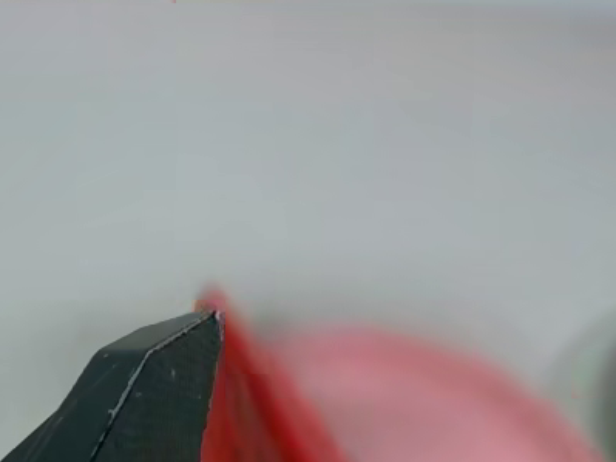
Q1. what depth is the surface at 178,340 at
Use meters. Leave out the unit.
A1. 0.086

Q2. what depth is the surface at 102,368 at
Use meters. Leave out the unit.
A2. 0.075

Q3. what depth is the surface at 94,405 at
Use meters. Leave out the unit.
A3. 0.068

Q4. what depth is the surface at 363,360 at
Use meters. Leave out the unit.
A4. 0.247

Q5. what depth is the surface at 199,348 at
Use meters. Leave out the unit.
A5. 0.095

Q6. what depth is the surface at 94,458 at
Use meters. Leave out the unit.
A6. 0.063

